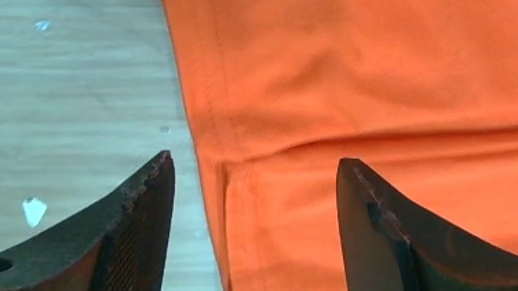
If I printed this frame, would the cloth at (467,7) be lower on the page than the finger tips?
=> no
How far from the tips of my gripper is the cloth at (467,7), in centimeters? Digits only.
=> 10.0
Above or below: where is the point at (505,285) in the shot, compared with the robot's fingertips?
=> below
